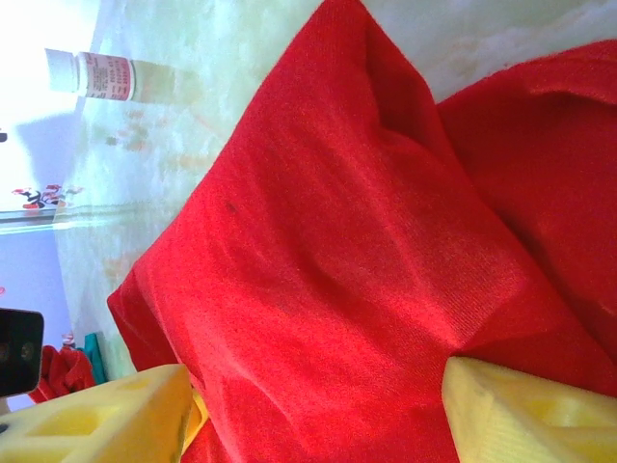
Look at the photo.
Is the distance from the camera to the surface at <173, 374> smaller than the distance from the camera to the surface at <255, 209>? -> yes
What depth does the camera see the surface at <417, 234> at? [inches] Just the number. -> 3.5
The surface at <173, 374> from the surface at <452, 80>, distance? [inches] Just the number. -> 3.8
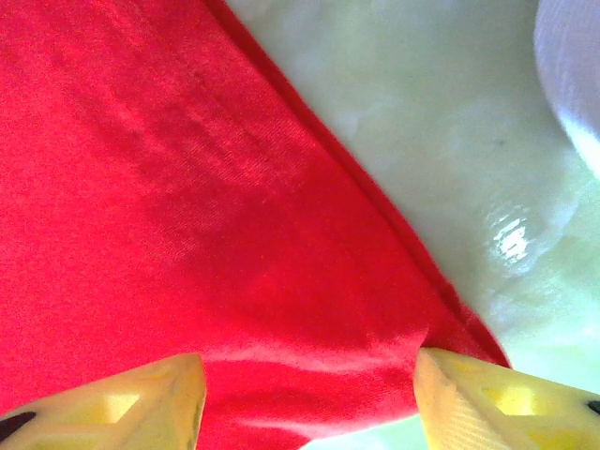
What depth does the camera see the surface at <490, 112> at? [inches] Just the number. -> 3.3
The surface at <490, 112> from the surface at <567, 222>, distance? [inches] Just the number. -> 1.3
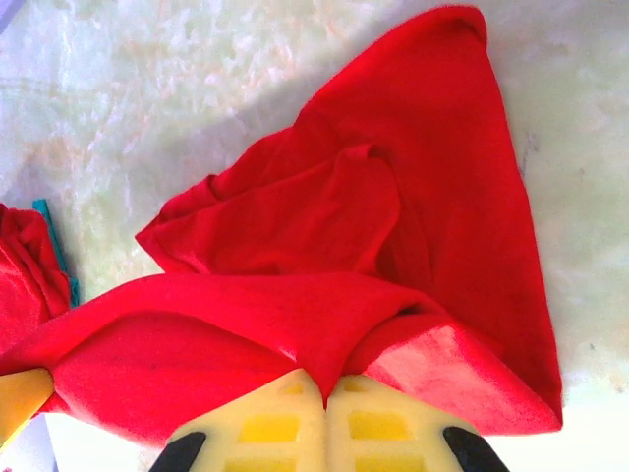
What depth does the camera see the surface at <537, 42> at? [inches] Just the number. -> 6.8
The surface at <340, 159> from the surface at <578, 402>, distance? [inches] Just the number. -> 6.8
